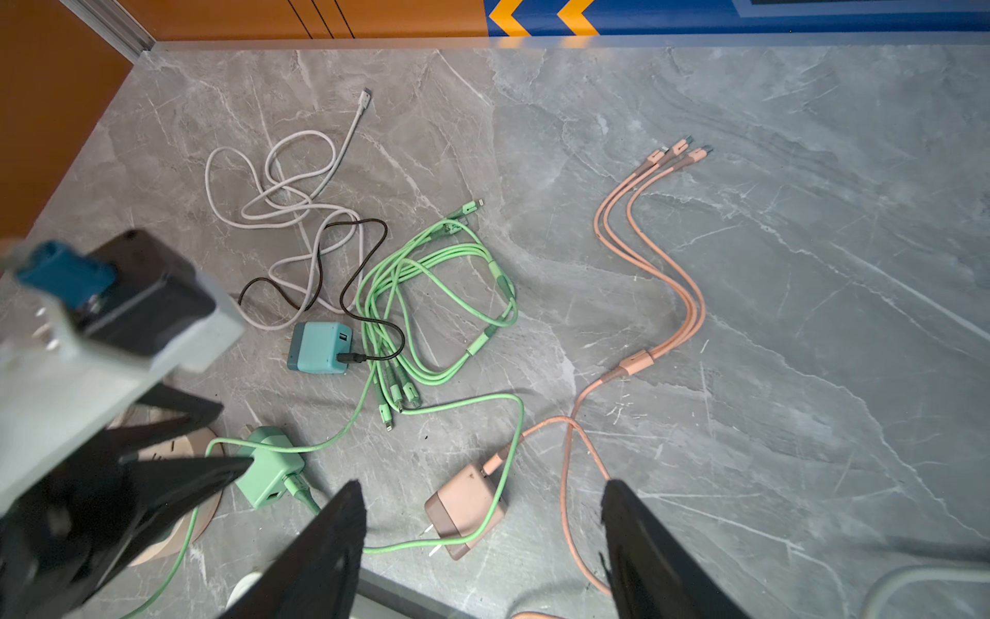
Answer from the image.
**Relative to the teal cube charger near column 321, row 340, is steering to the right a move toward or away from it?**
away from

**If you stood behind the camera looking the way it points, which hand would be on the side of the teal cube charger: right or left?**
left

